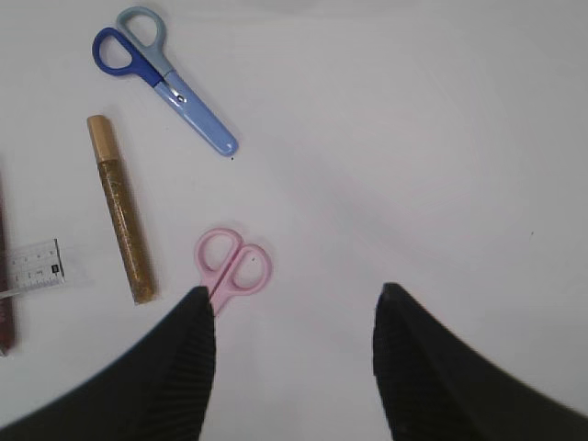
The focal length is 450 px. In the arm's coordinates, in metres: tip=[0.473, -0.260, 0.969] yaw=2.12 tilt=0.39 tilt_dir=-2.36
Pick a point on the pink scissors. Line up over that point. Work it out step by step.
Pink scissors: pixel (219, 280)
Going straight down, the gripper lands at: (311, 228)
Offset right in the image: about -0.061 m
Offset up in the image: about -0.035 m
Image right, in the arm's axes = (cos(yaw), sin(yaw)) = (cos(2.12), sin(2.12)) = (-0.522, 0.853)
Image up, in the arm's axes = (-sin(yaw), cos(yaw)) = (-0.853, -0.522)
Move = offset right * image right + offset up * image up = -0.061 * (-0.522, 0.853) + (-0.035) * (-0.853, -0.522) = (0.062, -0.034) m
Goal = tip + move = (0.473, -0.260) + (0.062, -0.034) = (0.535, -0.294) m
Distance to move = sqrt(0.062^2 + (-0.034)^2) = 0.071 m
Lined up already (within 0.02 m)? 0.071 >= 0.02, so no
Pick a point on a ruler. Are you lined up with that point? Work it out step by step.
Ruler: pixel (31, 266)
Going straight down, the gripper lands at: (311, 228)
Offset right in the image: about -0.181 m
Offset up in the image: about -0.024 m
Image right, in the arm's axes = (cos(yaw), sin(yaw)) = (cos(2.12), sin(2.12)) = (-0.522, 0.853)
Image up, in the arm's axes = (-sin(yaw), cos(yaw)) = (-0.853, -0.522)
Move = offset right * image right + offset up * image up = -0.181 * (-0.522, 0.853) + (-0.024) * (-0.853, -0.522) = (0.115, -0.142) m
Goal = tip + move = (0.473, -0.260) + (0.115, -0.142) = (0.588, -0.402) m
Distance to move = sqrt(0.115^2 + (-0.142)^2) = 0.183 m
Lined up (within 0.02 m)? 0.183 >= 0.02, so no
